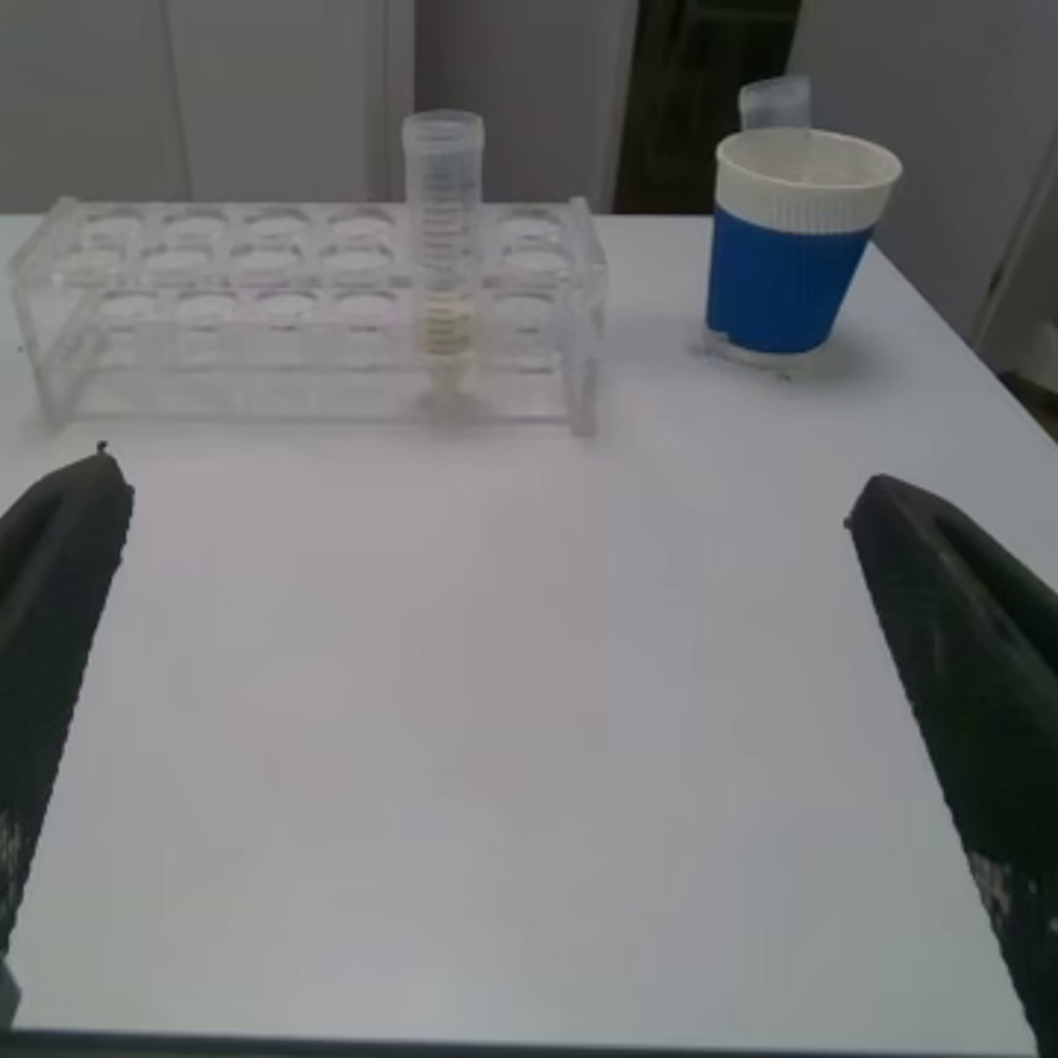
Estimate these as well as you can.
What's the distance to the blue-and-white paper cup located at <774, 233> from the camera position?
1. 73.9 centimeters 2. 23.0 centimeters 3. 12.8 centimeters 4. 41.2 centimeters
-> 4. 41.2 centimeters
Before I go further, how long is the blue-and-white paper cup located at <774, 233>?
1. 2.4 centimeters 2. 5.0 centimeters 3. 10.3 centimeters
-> 3. 10.3 centimeters
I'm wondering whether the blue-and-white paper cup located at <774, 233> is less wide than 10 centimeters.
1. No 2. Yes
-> 2. Yes
